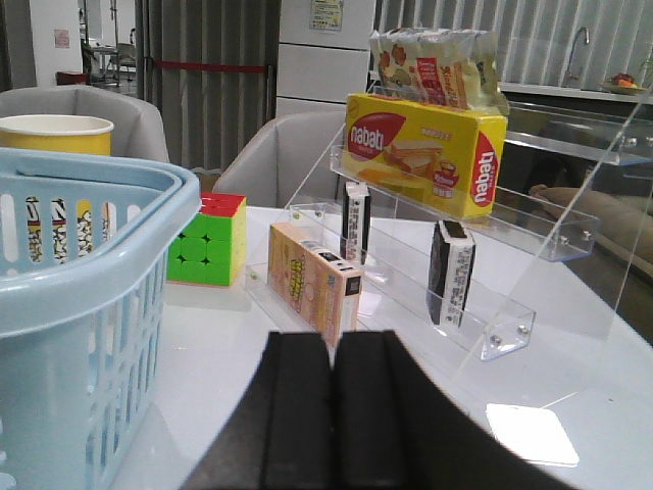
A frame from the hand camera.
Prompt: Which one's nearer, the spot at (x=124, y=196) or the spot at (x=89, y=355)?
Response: The spot at (x=89, y=355).

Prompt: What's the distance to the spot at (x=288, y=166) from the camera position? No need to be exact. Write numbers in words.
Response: Forty-two inches.

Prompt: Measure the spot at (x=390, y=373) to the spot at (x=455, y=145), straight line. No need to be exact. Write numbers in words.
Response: Fifteen inches.

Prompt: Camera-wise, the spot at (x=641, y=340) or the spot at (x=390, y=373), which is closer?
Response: The spot at (x=390, y=373).

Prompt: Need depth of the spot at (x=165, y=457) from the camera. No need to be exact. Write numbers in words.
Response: Fourteen inches.

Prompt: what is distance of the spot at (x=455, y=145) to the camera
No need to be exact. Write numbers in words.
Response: Seventeen inches.

